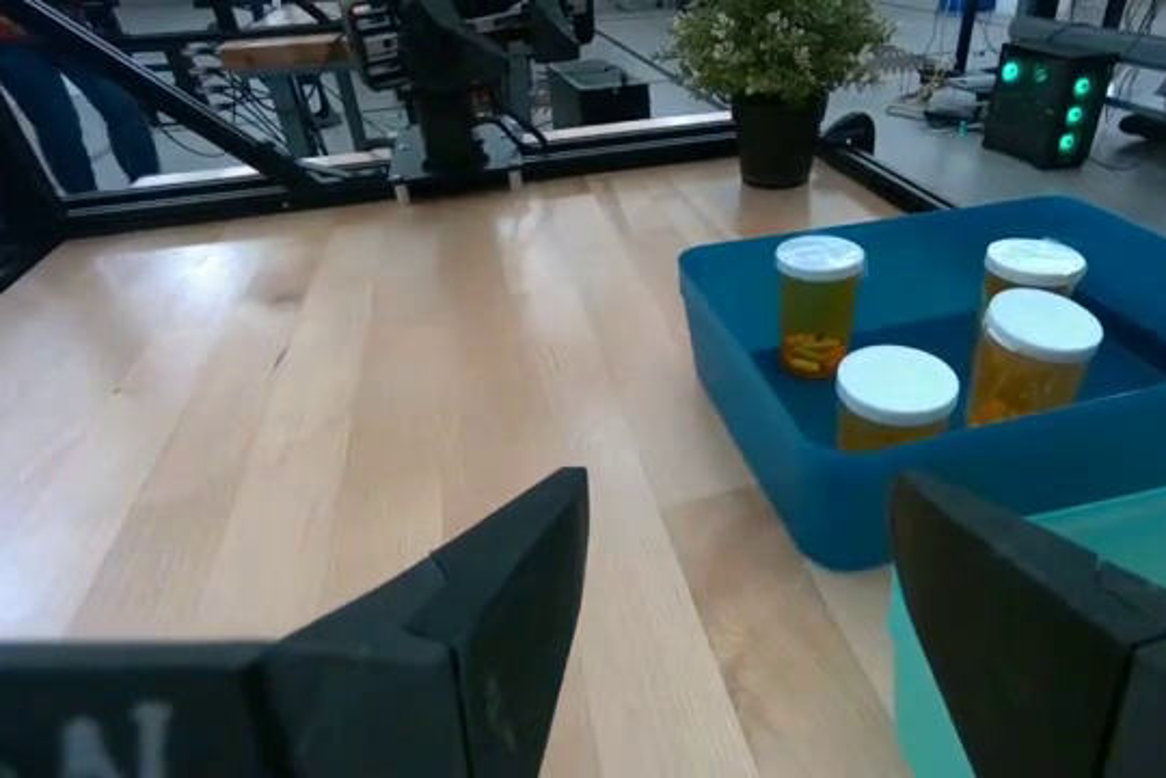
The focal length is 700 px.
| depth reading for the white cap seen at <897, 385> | 25.6 centimetres |
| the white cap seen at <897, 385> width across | 4.3 centimetres |
